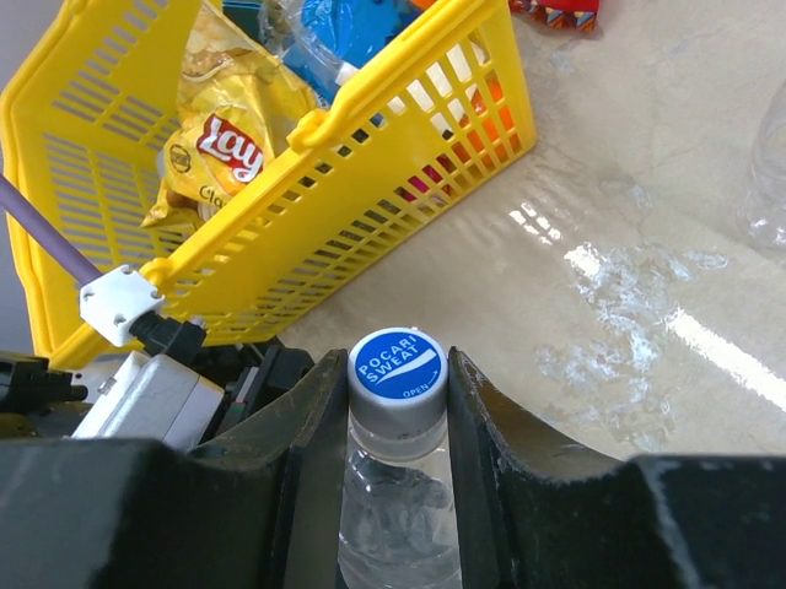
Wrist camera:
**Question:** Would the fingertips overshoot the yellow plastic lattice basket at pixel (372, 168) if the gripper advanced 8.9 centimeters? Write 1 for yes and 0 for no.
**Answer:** 0

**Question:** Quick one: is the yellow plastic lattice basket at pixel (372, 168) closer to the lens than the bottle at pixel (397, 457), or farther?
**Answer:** farther

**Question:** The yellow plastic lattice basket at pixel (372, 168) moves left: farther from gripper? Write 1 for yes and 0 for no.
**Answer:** 1

